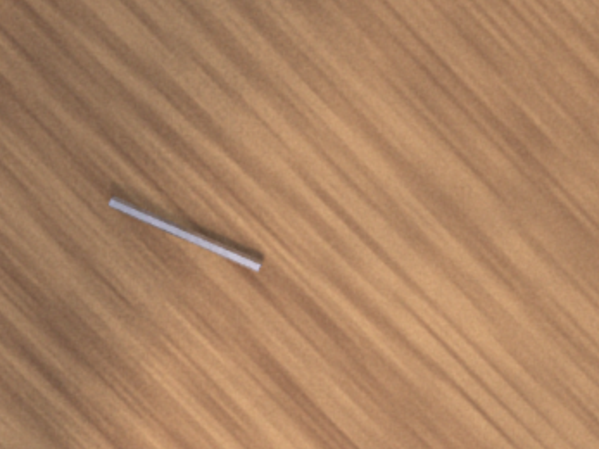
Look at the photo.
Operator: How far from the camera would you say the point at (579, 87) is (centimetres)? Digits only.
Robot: 26.2
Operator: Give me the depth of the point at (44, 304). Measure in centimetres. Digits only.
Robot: 28.6
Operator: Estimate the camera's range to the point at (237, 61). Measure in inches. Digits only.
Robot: 10.7
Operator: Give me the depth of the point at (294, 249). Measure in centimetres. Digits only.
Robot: 27.6
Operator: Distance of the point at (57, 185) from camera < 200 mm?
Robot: no
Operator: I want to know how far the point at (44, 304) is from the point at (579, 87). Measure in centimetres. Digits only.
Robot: 22.2
